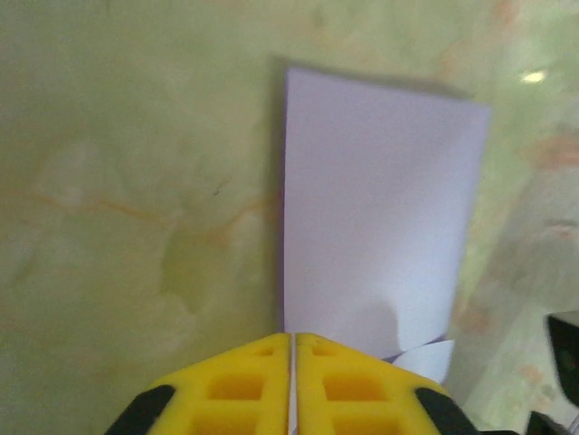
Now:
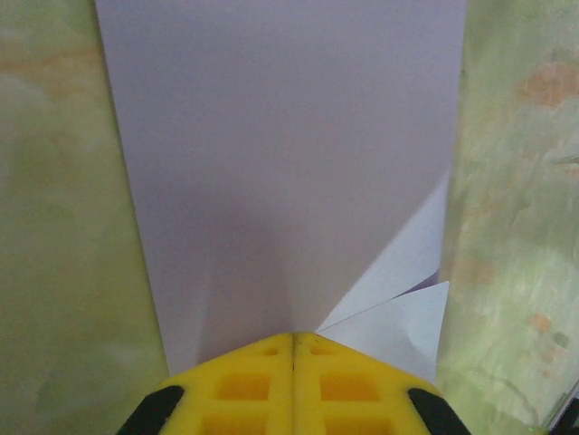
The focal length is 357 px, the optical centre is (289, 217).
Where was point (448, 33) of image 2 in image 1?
[475, 155]
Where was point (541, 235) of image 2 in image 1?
[536, 298]
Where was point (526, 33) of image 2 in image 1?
[531, 144]
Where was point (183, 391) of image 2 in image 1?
on the gripper
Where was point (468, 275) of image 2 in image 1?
[476, 332]
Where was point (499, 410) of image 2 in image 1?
out of view
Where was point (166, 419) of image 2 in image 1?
on the gripper
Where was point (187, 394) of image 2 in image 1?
on the gripper
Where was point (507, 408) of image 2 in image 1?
out of view
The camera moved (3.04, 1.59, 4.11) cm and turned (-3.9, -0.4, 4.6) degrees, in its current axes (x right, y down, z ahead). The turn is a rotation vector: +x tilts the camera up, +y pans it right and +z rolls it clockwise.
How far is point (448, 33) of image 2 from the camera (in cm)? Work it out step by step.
In image 1: (475, 155)
Lens distortion: small
Without the rotation = (475, 155) rotated by (3.9, 0.4, -4.6) degrees = (474, 114)
Parallax in y = 114 - 33 = 81 px
Pixels from centre = 114 - 217 = -103 px
Depth = (focal length × move down - pixels from centre × move ahead) / parallax = (357 × 1.59 - (-103) × 4.11) / 81 = (567.63 - (-423.33)) / 81 = 990.96 / 81 = 12.2 cm
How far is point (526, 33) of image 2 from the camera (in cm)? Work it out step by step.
In image 1: (531, 144)
Lens distortion: small
Without the rotation = (531, 144) rotated by (3.9, 0.4, -4.6) degrees = (531, 98)
Parallax in y = 98 - 33 = 65 px
Pixels from centre = 98 - 217 = -119 px
Depth = (focal length × move down - pixels from centre × move ahead) / parallax = (357 × 1.59 - (-119) × 4.11) / 65 = (567.63 - (-489.09)) / 65 = 1056.72 / 65 = 16.3 cm
